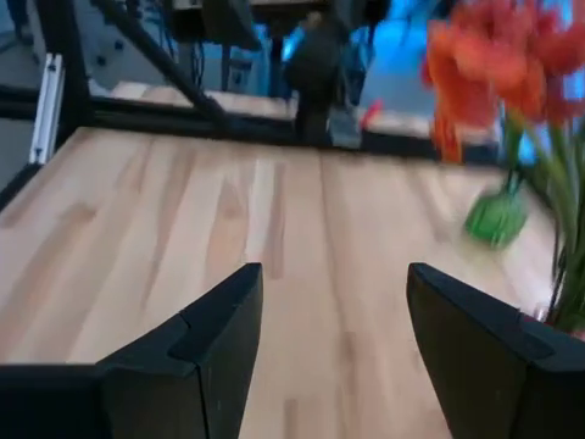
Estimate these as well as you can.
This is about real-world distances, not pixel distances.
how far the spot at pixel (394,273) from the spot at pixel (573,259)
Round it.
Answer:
25 centimeters
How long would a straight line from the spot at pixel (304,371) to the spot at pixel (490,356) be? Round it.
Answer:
30 centimeters
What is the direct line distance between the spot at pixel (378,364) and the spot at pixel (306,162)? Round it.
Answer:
34 centimeters
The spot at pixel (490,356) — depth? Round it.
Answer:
7 centimeters
